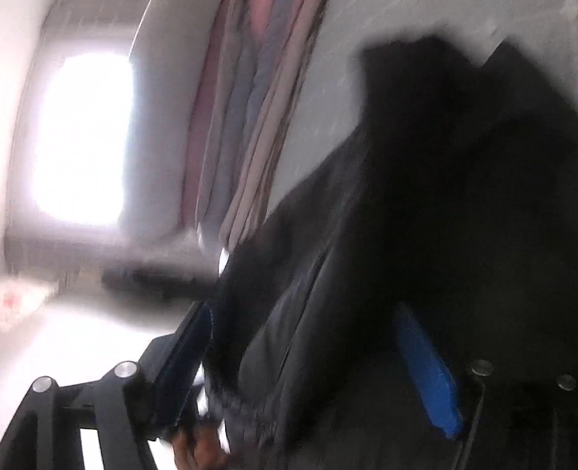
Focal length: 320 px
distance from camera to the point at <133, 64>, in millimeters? Roughly 582 mm from the viewpoint.
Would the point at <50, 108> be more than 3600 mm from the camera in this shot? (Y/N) N.
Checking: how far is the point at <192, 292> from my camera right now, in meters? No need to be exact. Close to 2.39 m.
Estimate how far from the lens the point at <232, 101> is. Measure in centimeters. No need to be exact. The point at <232, 101> sits about 69 cm away.
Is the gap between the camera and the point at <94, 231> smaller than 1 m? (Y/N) N.
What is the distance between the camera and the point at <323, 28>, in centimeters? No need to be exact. Close to 55 cm.
